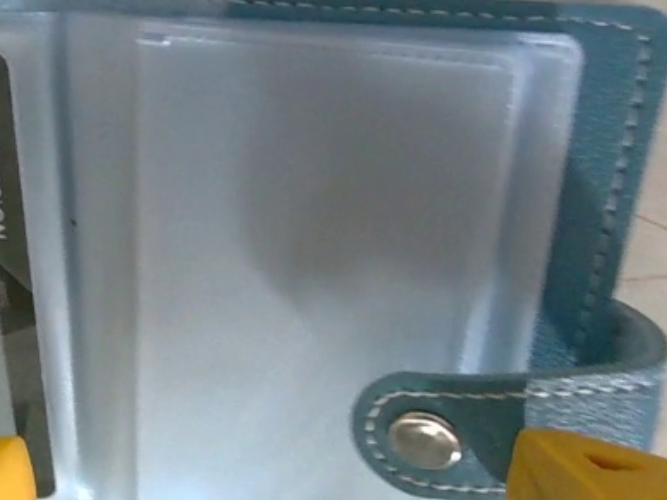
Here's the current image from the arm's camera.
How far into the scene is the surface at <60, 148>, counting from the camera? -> 3.8 inches
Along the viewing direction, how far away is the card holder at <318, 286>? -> 4.1 inches
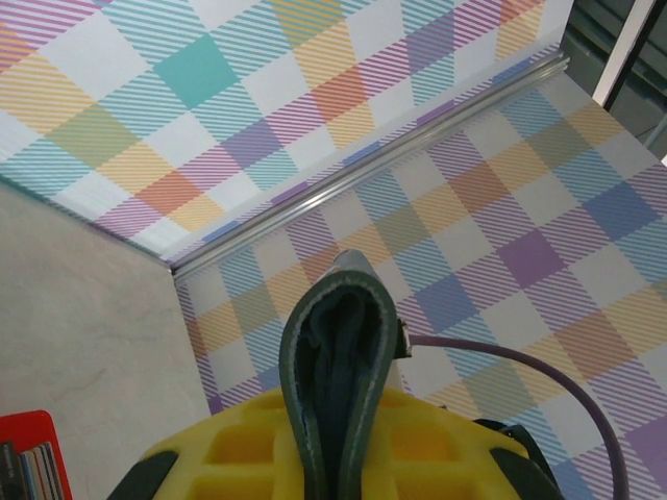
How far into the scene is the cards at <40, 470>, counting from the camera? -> 14.2 inches
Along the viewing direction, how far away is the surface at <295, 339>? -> 2.4 inches
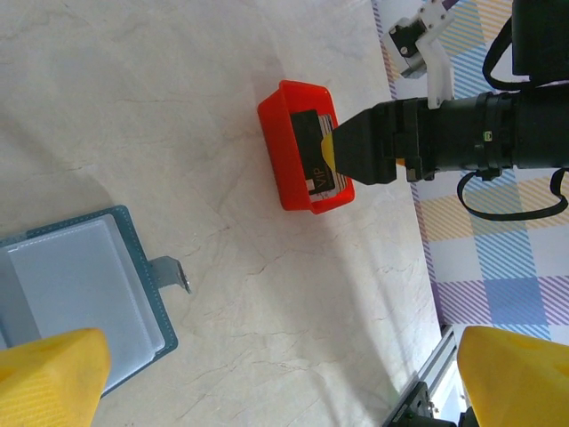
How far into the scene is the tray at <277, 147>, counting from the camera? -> 13.6 inches
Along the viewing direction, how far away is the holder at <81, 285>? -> 7.8 inches
